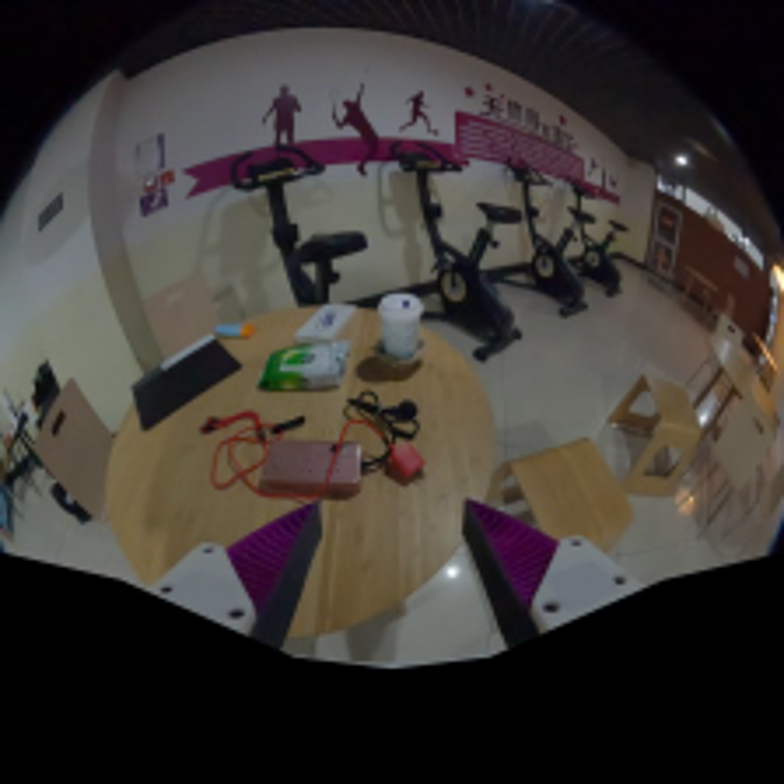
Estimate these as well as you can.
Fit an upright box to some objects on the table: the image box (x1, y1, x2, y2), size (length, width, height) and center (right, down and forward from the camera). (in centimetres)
- red cube charger: [385, 444, 424, 483], [5.2, 3.8, 4.9], [2.0, 11.3, 46.9] cm
- pink power bank: [259, 441, 360, 500], [16.0, 8.2, 3.2], [-12.8, 12.6, 47.1] cm

